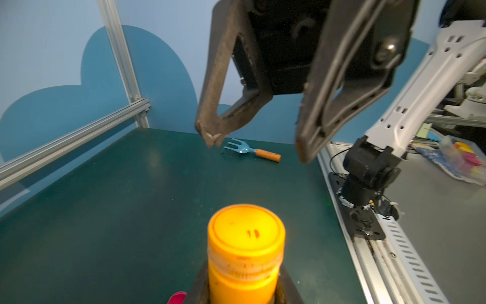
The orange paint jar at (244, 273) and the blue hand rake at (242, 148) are 49.9 cm apart.
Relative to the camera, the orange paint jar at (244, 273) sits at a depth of 6.2 cm.
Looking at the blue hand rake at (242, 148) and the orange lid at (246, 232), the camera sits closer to the orange lid.
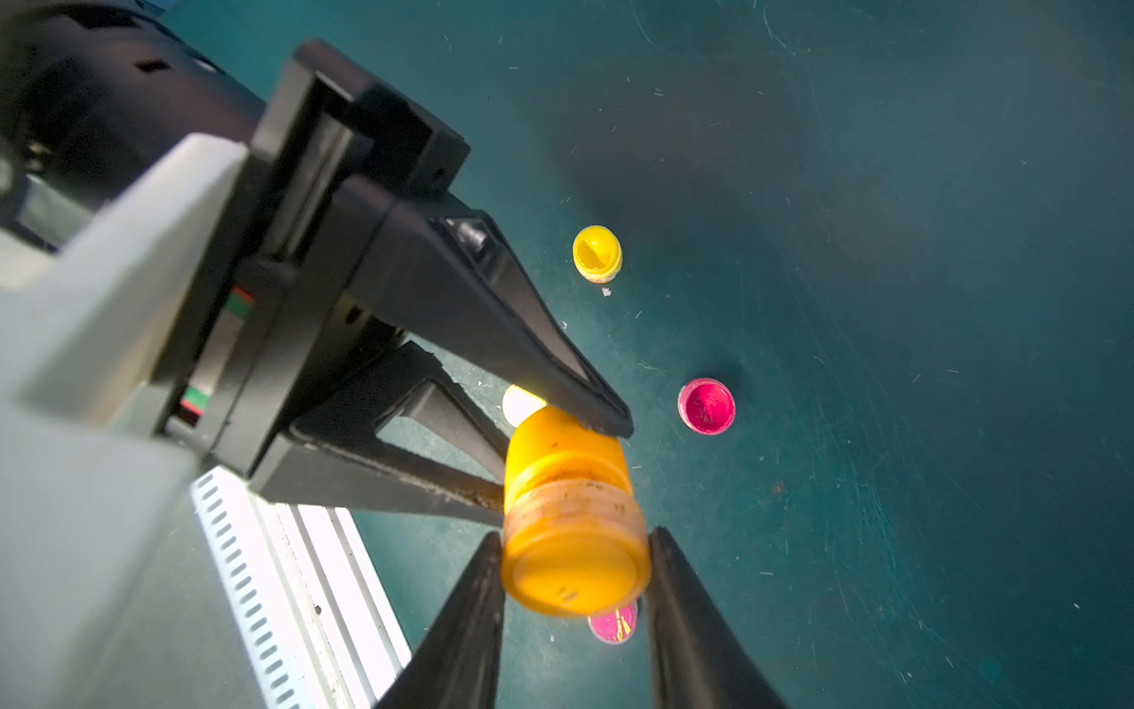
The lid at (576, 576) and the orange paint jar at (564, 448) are 2.9 cm apart.
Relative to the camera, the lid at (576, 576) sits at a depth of 8.9 cm.
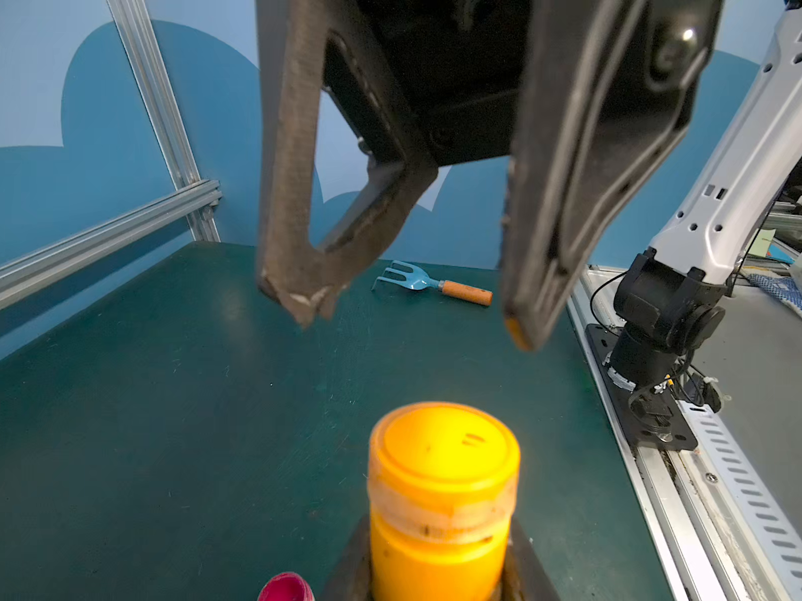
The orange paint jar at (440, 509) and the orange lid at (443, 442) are 1.3 cm apart.
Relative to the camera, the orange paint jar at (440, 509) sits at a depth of 6.2 cm.
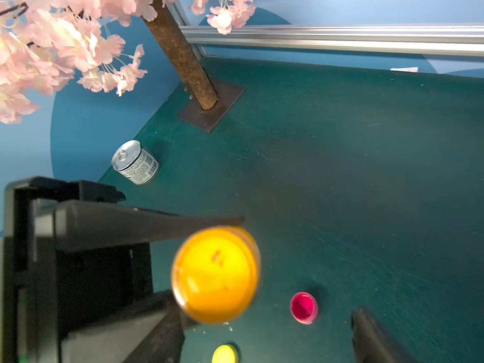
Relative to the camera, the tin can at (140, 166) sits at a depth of 52.4 cm.
